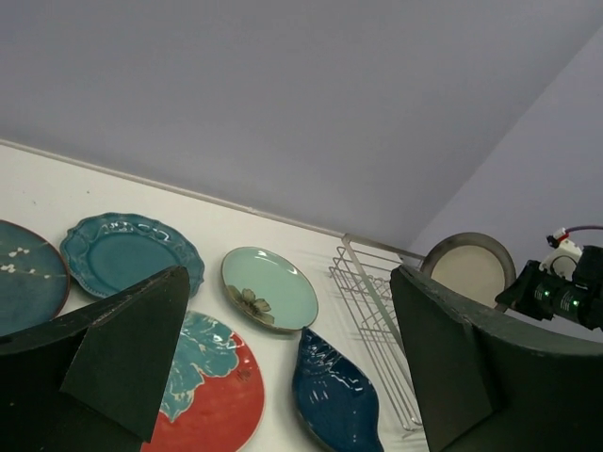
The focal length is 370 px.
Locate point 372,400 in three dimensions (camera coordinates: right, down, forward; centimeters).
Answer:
(10.5, 26.0, 56.3)

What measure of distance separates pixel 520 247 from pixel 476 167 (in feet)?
0.88

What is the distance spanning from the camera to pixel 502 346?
0.07 metres

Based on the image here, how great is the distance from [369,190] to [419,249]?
30.3 cm

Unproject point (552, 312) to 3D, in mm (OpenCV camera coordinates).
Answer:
(390, 127, 573)

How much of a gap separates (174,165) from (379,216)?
57.5cm

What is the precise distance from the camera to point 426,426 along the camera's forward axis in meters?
0.11

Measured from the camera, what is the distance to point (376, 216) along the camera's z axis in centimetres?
105.8

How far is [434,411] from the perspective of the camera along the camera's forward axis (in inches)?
4.15

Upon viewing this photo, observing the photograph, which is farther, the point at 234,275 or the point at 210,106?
the point at 210,106

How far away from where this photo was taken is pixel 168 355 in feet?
0.42

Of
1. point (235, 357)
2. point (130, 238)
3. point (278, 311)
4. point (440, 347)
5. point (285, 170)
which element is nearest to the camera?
point (440, 347)

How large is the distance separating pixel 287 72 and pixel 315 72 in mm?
57

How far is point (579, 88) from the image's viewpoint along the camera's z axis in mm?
867

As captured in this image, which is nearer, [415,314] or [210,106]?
[415,314]

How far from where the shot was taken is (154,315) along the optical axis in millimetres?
118

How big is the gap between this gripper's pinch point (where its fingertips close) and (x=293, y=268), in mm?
603

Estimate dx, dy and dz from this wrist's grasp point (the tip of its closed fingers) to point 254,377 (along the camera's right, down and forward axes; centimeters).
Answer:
(-6.1, 18.1, 34.9)

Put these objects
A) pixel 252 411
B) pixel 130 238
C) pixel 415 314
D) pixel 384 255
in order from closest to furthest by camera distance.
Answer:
pixel 415 314
pixel 252 411
pixel 130 238
pixel 384 255

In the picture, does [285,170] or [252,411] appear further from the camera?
[285,170]

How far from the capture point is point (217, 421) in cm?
43.3

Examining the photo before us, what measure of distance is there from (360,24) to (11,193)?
0.66 metres

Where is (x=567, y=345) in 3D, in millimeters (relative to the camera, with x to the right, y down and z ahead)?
(50, 21, 69)

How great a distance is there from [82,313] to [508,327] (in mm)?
104

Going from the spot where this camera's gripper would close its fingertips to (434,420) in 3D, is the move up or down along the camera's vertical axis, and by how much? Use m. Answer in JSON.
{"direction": "down", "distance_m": 0.038}

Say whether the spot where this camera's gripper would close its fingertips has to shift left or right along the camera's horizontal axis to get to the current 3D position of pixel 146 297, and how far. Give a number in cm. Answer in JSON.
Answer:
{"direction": "left", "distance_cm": 4.2}

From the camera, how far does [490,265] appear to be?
2.480 ft
